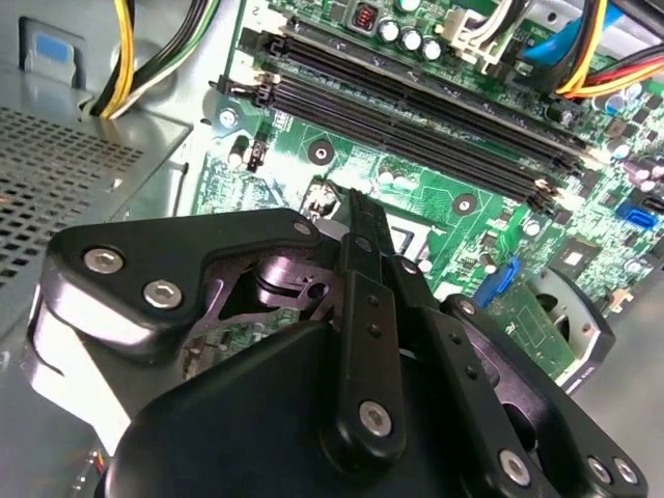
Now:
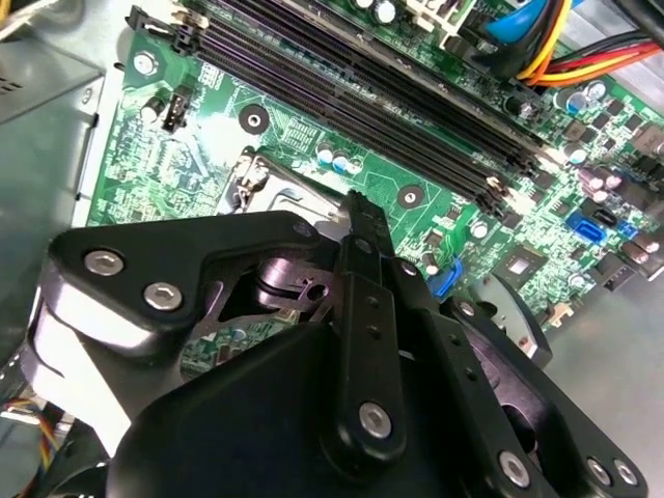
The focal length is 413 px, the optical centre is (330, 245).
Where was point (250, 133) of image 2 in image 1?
[318, 164]
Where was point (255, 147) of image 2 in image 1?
[322, 176]
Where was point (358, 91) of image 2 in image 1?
[410, 118]
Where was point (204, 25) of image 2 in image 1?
[277, 81]
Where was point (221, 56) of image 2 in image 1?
[290, 103]
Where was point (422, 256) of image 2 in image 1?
[480, 257]
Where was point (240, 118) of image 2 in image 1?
[308, 153]
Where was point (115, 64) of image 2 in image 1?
[202, 120]
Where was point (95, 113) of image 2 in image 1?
[186, 162]
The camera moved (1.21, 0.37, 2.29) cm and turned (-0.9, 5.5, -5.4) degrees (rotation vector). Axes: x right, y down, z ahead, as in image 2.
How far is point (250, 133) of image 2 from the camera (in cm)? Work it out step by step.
In image 1: (318, 164)
Lens distortion: small
Without the rotation = (318, 164) rotated by (0.9, -5.5, 5.4) degrees = (286, 154)
Disparity in x = 286 - 250 = 36 px
Pixels from centre = 286 - 330 = -44 px
Depth = (focal length × move right - pixels from centre × move ahead) / disparity = (413 × 1.21 - (-44) × 2.29) / 36 = (499.73 - (-100.76)) / 36 = 600.49 / 36 = 16.7 cm
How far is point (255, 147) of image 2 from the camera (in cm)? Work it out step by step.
In image 1: (322, 176)
Lens distortion: small
Without the rotation = (322, 176) rotated by (0.9, -5.5, 5.4) degrees = (289, 167)
Disparity in x = 289 - 255 = 34 px
Pixels from centre = 289 - 330 = -41 px
Depth = (focal length × move right - pixels from centre × move ahead) / disparity = (413 × 1.21 - (-41) × 2.29) / 34 = (499.73 - (-93.89)) / 34 = 593.62 / 34 = 17.5 cm
